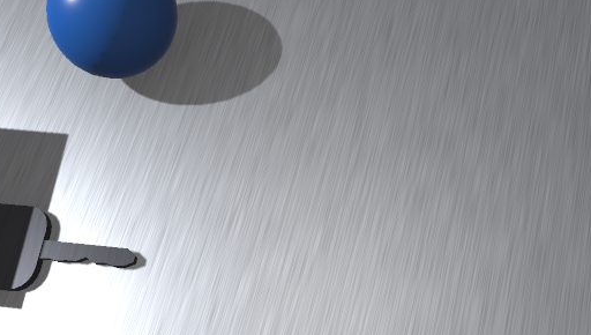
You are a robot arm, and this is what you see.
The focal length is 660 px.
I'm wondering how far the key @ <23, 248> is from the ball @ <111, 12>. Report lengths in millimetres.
81 millimetres.
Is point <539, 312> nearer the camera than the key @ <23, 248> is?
Yes.
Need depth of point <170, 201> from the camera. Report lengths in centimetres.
21.1 centimetres.
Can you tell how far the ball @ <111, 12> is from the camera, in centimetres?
19.8 centimetres.
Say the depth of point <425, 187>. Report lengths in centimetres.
20.0 centimetres.
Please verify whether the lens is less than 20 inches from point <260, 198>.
Yes.
